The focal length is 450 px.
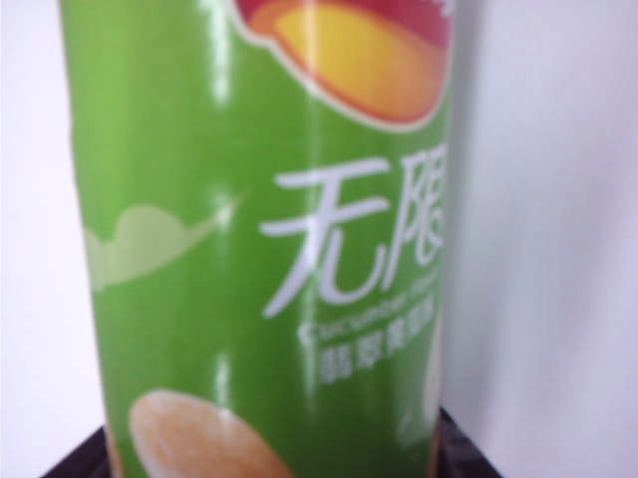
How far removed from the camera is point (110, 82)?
6.9cm

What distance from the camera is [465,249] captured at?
0.549 feet

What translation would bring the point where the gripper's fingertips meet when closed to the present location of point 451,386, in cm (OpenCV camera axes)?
(5.7, 1.9, 8.2)

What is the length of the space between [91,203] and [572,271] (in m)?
0.15

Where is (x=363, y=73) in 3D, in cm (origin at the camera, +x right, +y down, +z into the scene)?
(0.5, -2.4, 6.4)

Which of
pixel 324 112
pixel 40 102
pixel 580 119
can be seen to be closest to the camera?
pixel 324 112

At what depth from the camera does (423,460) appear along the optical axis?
8.3 cm

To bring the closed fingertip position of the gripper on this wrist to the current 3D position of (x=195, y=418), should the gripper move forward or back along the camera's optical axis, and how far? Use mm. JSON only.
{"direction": "back", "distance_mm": 26}

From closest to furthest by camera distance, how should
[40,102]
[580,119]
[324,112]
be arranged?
[324,112] < [580,119] < [40,102]

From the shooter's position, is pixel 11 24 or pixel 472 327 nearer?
pixel 472 327

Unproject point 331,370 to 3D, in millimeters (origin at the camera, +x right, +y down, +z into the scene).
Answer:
(1, 20, 69)

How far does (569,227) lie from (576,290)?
2.1cm

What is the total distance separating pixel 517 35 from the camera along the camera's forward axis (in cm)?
15.0

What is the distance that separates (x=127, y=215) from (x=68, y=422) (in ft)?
0.87

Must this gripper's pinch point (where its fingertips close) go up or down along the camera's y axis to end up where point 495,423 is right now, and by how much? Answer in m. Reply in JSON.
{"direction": "down", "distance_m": 0.032}

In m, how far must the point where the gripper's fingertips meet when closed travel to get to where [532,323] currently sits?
0.11

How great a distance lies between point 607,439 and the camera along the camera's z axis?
0.16m

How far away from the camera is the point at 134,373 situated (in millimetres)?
71

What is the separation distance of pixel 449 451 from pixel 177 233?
61 mm

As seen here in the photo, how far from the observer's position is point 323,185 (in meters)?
0.06

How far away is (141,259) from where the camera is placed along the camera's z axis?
7.0 centimetres

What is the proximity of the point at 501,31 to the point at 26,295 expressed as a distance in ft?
0.92

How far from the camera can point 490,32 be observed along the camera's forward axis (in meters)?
0.15

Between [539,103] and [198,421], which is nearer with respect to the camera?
[198,421]

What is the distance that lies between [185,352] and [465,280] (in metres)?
0.12

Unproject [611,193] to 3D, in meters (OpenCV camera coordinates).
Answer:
(0.092, -0.015, 0.147)
